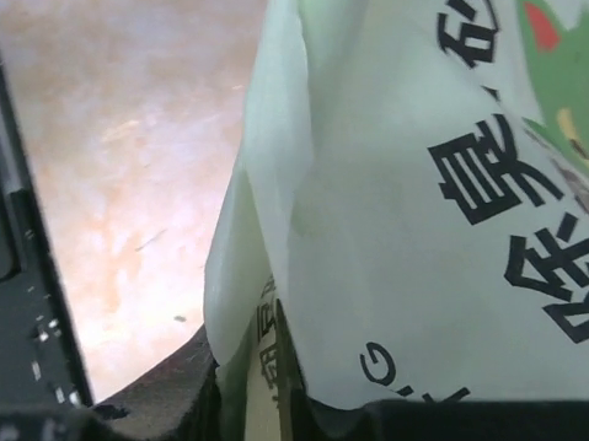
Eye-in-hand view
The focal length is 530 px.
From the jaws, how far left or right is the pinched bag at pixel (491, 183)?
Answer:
It comes to 48 mm right.
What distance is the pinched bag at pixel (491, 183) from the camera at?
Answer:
Roughly 107 mm.
